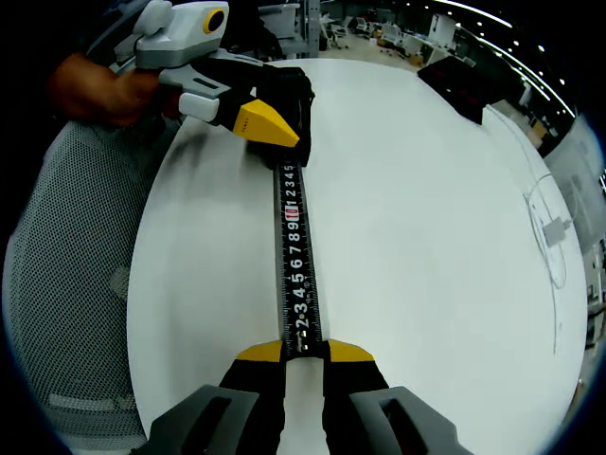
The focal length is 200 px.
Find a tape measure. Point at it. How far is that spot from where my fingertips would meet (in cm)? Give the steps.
Where the fingertips would meet: pixel (311, 333), depth ~ 12.5 cm
Tape measure: pixel (301, 329), depth ~ 10.9 cm
Ahead = object depth - fingertip depth = 10.9 - 12.5 = -1.6 cm
Right of the fingertips ~ -0.6 cm
Down from the fingertips ~ -1.1 cm
Total distance = sqrt(ahead**2 + right**2 + down**2) = sqrt((-1.6)**2 + (-0.6)**2 + (-1.1)**2) = 2.0 cm
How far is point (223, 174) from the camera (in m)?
0.185
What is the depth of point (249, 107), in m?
0.122
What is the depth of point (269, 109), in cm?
13.0
